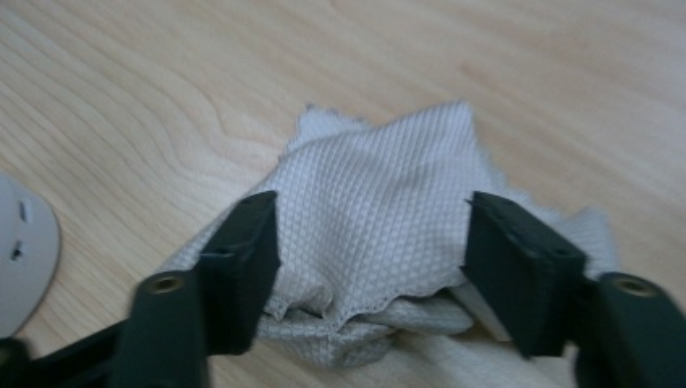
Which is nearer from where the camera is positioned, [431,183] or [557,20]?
[431,183]

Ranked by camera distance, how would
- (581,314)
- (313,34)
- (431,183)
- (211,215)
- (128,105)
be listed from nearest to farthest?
(581,314)
(431,183)
(211,215)
(128,105)
(313,34)

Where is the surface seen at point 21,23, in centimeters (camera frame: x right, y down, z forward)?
(-19.1, -10.1, 20.9)

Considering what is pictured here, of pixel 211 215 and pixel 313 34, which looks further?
pixel 313 34

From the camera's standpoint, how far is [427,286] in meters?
0.10

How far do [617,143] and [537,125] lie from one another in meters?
0.04

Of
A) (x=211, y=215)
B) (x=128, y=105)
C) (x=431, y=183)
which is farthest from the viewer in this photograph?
(x=128, y=105)

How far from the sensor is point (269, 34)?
0.20 m

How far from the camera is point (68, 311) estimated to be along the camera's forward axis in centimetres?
13.3

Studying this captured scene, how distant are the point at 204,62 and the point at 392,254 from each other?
15.1 centimetres

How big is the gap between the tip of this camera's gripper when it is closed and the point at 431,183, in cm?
2.6

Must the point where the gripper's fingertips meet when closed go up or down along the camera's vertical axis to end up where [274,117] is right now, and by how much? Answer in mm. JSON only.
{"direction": "up", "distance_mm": 44}

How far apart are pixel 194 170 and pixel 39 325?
0.266ft

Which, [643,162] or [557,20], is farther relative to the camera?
[557,20]

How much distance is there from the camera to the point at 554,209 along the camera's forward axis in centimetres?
15.0

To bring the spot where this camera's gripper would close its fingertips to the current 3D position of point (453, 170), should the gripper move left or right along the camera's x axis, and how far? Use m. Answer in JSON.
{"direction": "right", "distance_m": 0.031}

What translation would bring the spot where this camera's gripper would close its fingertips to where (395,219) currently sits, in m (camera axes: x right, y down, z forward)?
(0.010, 0.002, 0.010)

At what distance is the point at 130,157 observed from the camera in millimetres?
164

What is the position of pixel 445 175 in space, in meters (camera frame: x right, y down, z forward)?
(0.037, -0.007, 0.126)

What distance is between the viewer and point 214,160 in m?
0.16

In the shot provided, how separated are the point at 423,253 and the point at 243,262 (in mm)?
51

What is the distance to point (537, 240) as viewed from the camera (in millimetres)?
70

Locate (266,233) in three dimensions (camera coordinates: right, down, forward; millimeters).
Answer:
(-18, 9, 82)

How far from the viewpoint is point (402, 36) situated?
0.655 feet

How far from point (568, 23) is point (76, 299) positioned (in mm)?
282

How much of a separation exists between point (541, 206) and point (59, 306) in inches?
7.79

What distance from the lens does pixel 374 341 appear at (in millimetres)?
117
